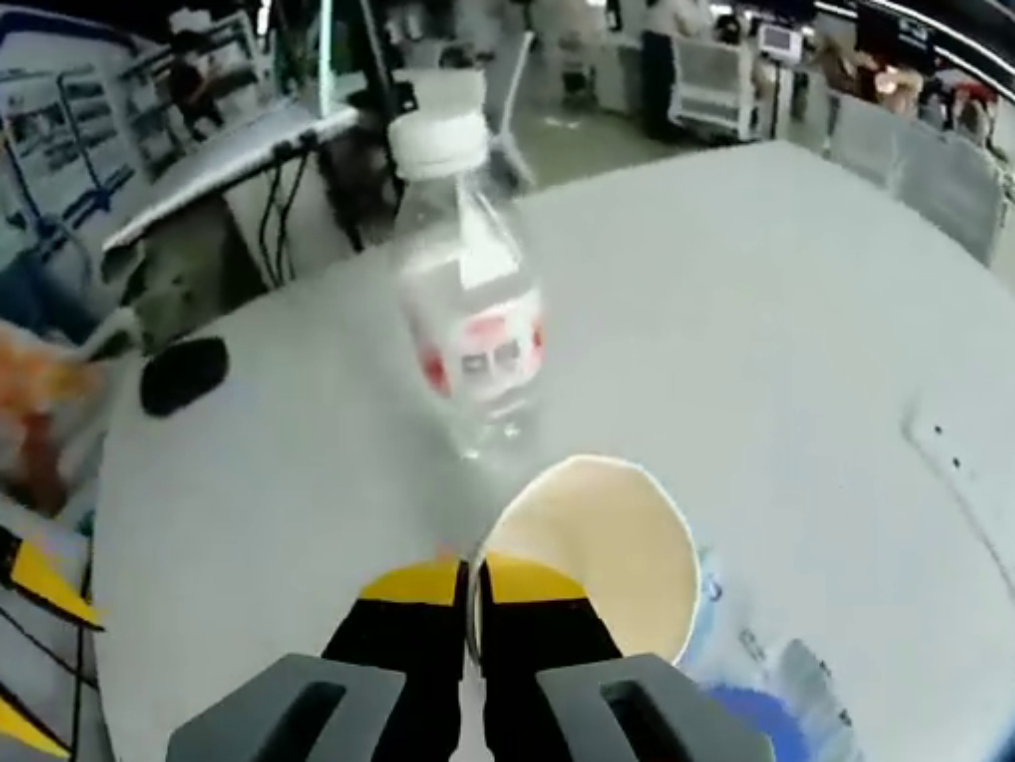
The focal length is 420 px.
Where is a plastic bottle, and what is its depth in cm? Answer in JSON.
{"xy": [467, 284], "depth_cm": 14.1}
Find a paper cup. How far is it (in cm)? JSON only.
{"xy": [595, 517], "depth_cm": 11.8}
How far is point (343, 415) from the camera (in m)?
0.267
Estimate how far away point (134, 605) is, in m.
0.178
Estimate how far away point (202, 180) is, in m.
0.283
